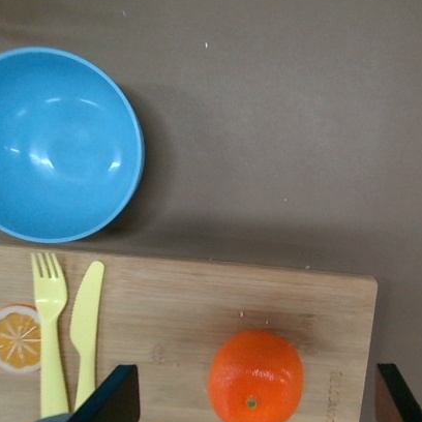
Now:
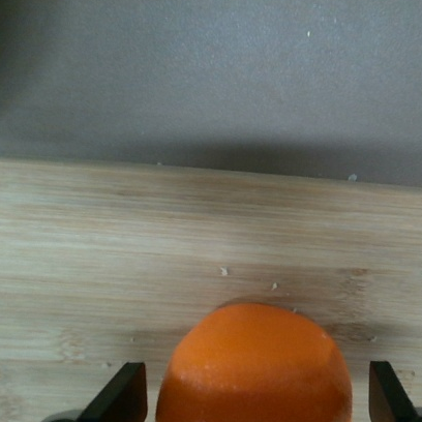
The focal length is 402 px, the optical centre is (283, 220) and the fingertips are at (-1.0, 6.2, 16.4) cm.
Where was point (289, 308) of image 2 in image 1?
[273, 334]
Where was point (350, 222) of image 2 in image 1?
[304, 290]
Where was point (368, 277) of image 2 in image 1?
[314, 318]
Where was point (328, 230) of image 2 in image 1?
[293, 293]
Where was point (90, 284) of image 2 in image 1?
[173, 320]
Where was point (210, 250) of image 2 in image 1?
[235, 303]
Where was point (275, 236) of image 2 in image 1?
[267, 296]
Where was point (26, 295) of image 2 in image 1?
[139, 325]
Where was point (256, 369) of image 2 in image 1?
[254, 365]
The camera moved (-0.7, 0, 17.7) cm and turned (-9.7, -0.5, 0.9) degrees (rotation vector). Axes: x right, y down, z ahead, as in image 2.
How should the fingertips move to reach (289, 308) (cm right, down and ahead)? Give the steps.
Match in image 1: (273, 334)
Lens distortion: small
Without the rotation = (273, 334) rotated by (9.7, 0.5, -0.9) degrees = (278, 263)
Parallax in y = 263 − 308 = -45 px
Pixels from centre = 263 − 220 = 43 px
Depth = (focal length × move down − pixels from centre × move ahead) ÷ parallax = (402 × 0 − 43 × 17.7) ÷ (-45) = (0 − 761.1) ÷ (-45) = -761.1 ÷ (-45) = 16.9 cm
Right of the camera = (x − centre x) × depth ÷ focal length = (289 − 283) × 16.9 ÷ 402 = 0.3 cm
Down from the camera = (y − centre y) × depth ÷ focal length = (308 − 220) × 16.9 ÷ 402 = 3.7 cm
Offset = (right, down, depth) − fingertips = (0.3, 3.7, 16.9) − (-1.0, 6.2, 16.4) = (1.3, -2.5, 0.5) cm
Is that point where the fingertips would close? no
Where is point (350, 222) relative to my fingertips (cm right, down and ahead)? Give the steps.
Match in image 1: (304, 290)
Lens distortion: small
Without the rotation = (304, 290) rotated by (9.7, 0.5, -0.9) degrees = (308, 221)
Parallax in x = 308 − 350 = -42 px
Pixels from centre = 308 − 283 = 25 px
Depth = (focal length × move right − pixels from centre × move ahead) ÷ parallax = (402 × (-0.7) − 25 × 17.7) ÷ (-42) = (-281.4 − 442.5) ÷ (-42) = -723.9 ÷ (-42) = 17.2 cm
Right of the camera = (x − centre x) × depth ÷ focal length = (350 − 283) × 17.2 ÷ 402 = 2.9 cm
Down from the camera = (y − centre y) × depth ÷ focal length = (222 − 220) × 17.2 ÷ 402 = 0.1 cm
Offset = (right, down, depth) − fingertips = (2.9, 0.1, 17.2) − (-1.0, 6.2, 16.4) = (3.9, -6.1, 0.8) cm
Is that point where the fingertips would close? no
